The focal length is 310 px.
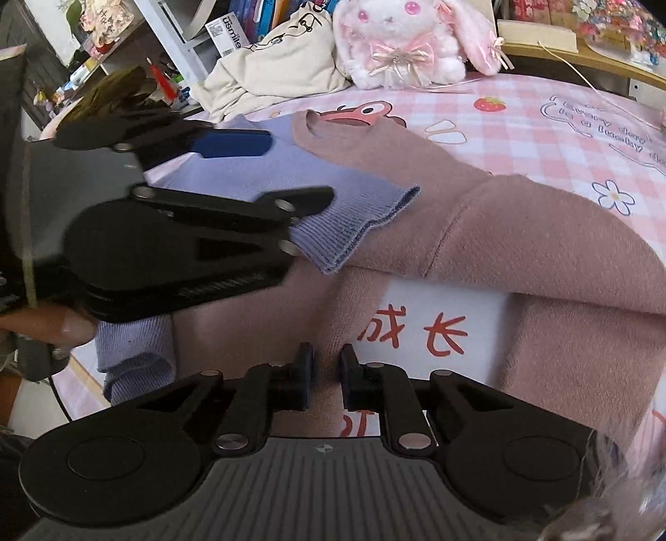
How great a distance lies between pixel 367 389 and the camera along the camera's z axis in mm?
94

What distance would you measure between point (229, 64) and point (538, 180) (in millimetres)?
541

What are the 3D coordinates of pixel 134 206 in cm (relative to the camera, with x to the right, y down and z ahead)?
(-7.0, -2.6, 9.9)

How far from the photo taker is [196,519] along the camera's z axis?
0.034 meters

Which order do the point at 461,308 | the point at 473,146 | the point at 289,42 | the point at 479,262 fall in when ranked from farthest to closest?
1. the point at 289,42
2. the point at 473,146
3. the point at 461,308
4. the point at 479,262

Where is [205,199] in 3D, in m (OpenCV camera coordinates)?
(-0.047, -0.031, 0.117)

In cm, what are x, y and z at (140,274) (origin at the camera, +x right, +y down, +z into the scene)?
(-5.4, -0.1, 8.2)

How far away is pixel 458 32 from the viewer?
0.850ft

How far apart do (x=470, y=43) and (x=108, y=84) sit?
830mm

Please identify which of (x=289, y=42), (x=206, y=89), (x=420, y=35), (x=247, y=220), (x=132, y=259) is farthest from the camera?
(x=206, y=89)

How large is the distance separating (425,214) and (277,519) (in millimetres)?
159

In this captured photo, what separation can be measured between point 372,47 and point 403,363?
373 mm

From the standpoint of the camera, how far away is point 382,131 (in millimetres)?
271

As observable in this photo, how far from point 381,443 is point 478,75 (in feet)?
1.462

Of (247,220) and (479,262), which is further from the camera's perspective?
(479,262)

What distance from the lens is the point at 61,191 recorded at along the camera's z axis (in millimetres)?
83

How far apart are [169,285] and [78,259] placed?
3.2 centimetres

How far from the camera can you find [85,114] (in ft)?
1.797

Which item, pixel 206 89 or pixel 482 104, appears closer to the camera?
pixel 482 104

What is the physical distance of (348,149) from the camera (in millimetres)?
285

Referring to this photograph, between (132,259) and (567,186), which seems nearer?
(132,259)

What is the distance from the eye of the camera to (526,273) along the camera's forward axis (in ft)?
0.426

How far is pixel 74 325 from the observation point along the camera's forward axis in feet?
0.358
